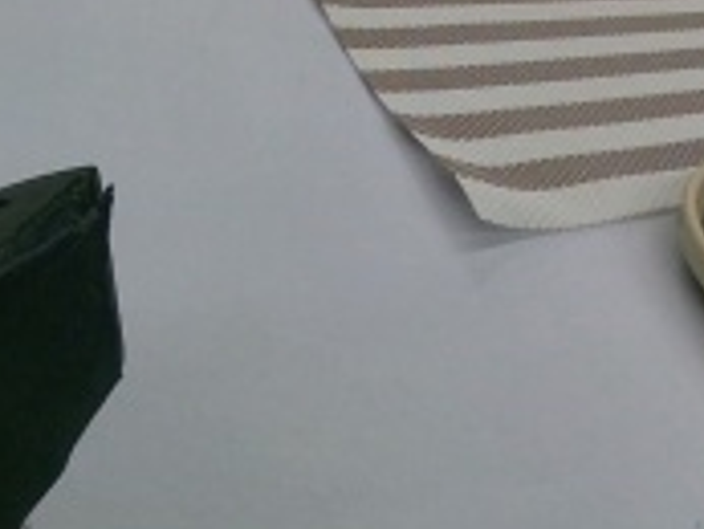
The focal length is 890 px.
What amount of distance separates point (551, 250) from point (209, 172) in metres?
0.083

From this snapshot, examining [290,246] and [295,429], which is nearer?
[295,429]

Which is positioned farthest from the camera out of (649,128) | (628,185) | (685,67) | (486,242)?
(685,67)

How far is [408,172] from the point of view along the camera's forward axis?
222mm

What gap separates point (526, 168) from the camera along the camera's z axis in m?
0.229

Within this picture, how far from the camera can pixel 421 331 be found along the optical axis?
0.613 ft

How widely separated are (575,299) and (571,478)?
0.047 m

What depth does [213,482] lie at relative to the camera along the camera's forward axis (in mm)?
159

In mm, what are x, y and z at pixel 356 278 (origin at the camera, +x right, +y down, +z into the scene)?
(1, 3, 195)

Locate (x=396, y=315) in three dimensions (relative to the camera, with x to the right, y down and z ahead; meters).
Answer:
(0.010, 0.011, 0.189)

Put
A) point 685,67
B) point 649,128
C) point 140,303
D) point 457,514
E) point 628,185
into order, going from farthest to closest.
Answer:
point 685,67
point 649,128
point 628,185
point 140,303
point 457,514

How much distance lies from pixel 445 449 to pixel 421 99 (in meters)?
0.111

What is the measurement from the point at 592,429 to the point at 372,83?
118 mm

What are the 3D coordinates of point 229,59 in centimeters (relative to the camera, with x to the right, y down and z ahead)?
(-3.3, -5.7, 24.5)

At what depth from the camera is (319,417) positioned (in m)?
0.170

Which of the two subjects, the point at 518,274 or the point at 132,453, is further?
the point at 518,274

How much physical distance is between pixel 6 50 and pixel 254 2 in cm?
7.2

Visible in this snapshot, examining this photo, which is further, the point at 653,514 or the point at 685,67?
the point at 685,67

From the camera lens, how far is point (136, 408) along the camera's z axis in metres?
0.166

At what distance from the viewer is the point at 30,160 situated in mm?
207

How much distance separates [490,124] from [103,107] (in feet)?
0.331

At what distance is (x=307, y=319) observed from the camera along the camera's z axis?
18.6 cm

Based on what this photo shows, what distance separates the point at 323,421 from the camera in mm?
169
